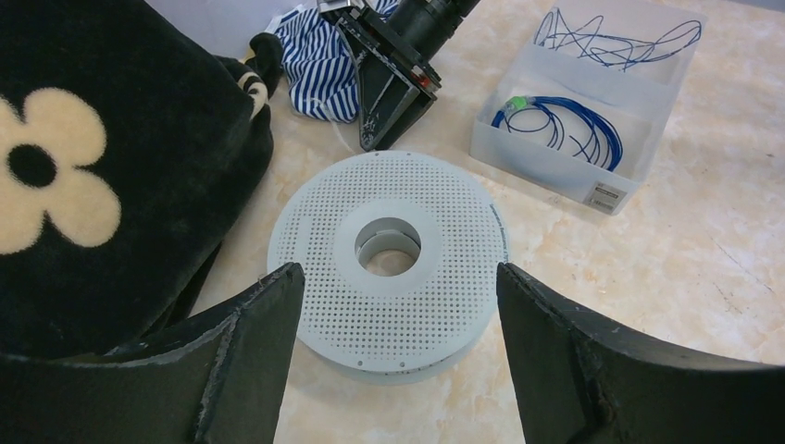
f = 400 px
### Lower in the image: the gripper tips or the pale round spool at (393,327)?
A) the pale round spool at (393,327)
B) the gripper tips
A)

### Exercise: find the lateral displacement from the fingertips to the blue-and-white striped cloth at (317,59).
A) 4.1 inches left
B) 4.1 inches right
A)

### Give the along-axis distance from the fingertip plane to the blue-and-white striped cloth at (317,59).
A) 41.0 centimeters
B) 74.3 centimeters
A)

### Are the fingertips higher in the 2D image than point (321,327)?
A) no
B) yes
B)

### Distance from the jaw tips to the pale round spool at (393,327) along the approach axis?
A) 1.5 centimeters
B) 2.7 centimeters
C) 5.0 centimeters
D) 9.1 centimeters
C)

